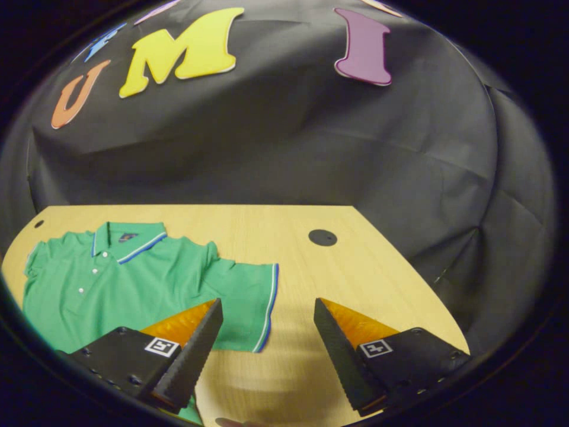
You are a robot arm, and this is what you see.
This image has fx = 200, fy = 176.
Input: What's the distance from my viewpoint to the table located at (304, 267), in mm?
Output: About 267 millimeters.
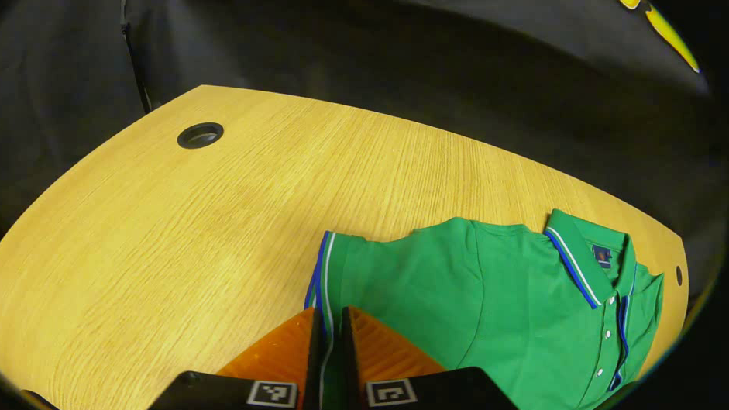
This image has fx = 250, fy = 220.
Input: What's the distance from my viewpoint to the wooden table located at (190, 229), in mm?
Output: About 152 millimeters.
